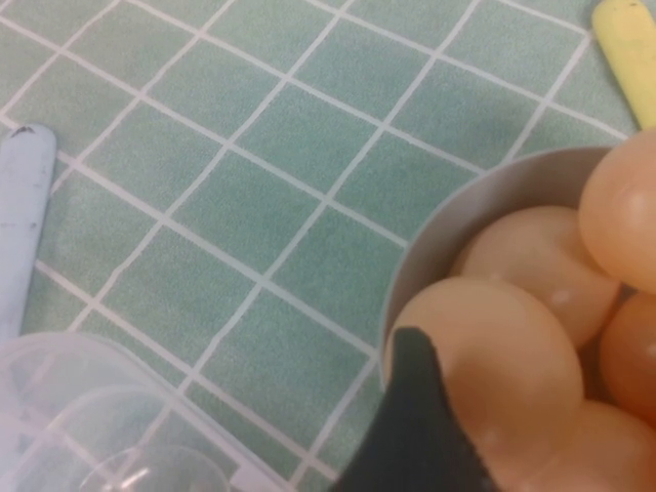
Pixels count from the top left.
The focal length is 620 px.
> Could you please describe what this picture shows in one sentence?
A bowl of smooth, orange-toned round objects sits on a green cloth with a white grid pattern, with a clear plastic item, a pale blue handle-like object and a yellow one near the edges.
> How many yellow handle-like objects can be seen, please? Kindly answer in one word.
One
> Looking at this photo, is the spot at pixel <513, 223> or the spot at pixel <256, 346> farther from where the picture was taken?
Between the spot at pixel <513, 223> and the spot at pixel <256, 346>, the object deeper in the scene is the spot at pixel <256, 346>.
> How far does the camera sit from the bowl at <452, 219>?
The distance between the lens and the bowl at <452, 219> is 18.0 cm.
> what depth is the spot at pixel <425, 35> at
The spot at pixel <425, 35> sits 25.3 cm from the camera.
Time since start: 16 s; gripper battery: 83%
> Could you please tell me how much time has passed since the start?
16 seconds
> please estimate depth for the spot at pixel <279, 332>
From the viewpoint of this photo, the spot at pixel <279, 332> is 20.4 cm away.
